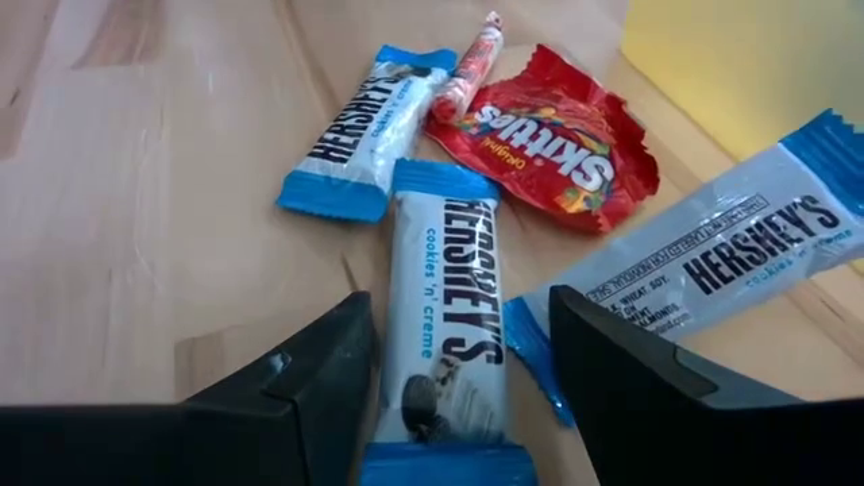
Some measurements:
### How far is the red candy packet from the end effector fingertips in centimetres? A rough figure will do. Answer in JSON.
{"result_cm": 8}

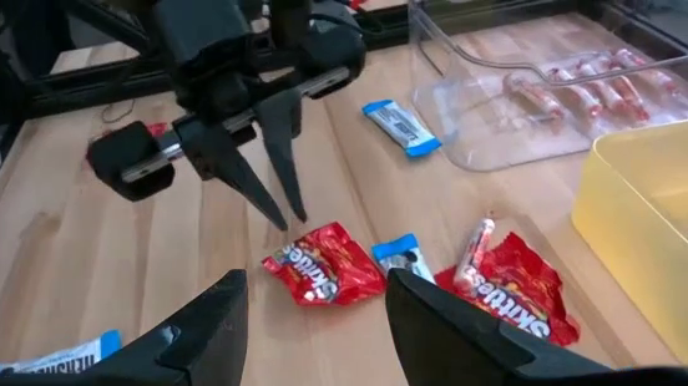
### How far is the red candy packet at (323, 267) from the end effector fingertips in centimetres? A rough figure will do. Answer in JSON.
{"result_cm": 18}

